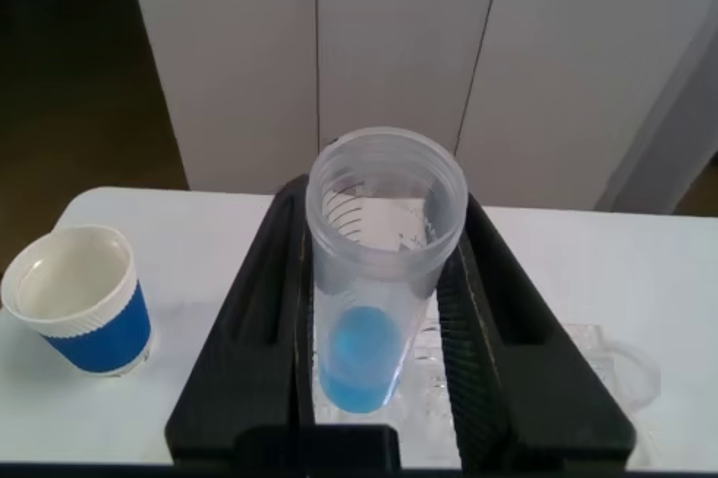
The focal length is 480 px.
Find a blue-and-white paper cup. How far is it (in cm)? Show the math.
Location: (71, 286)
Edge pixels: (55, 230), (91, 372)
Size in pixels = √((91 - 55)² + (372 - 230)²) = 146 px
True size ≈ 10.1 cm
Distance = focal length × true size / size in pixels = 480 × 10.1 / 146 = 33.2 cm
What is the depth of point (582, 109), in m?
1.03
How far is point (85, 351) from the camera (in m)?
0.30
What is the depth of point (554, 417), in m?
0.07
